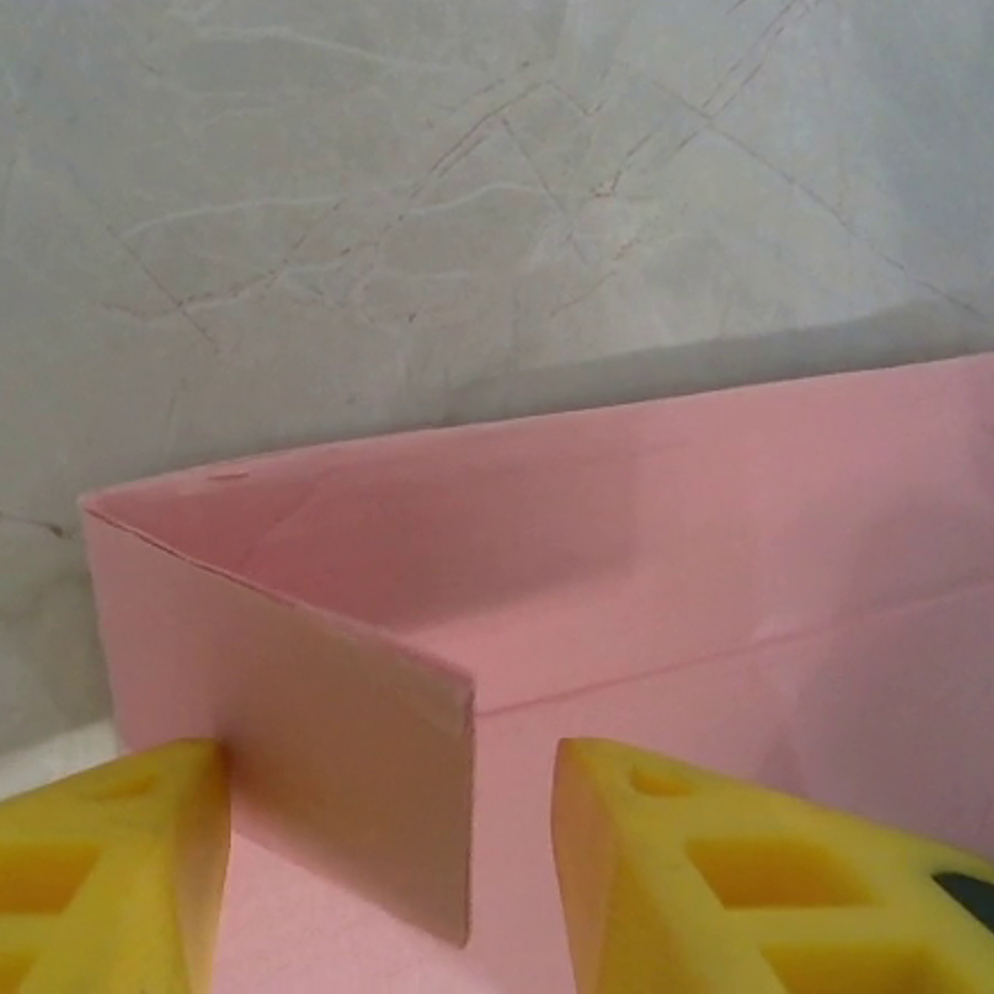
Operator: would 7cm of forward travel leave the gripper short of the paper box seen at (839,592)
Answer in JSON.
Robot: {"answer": false}
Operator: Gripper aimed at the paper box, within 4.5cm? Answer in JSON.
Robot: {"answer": false}
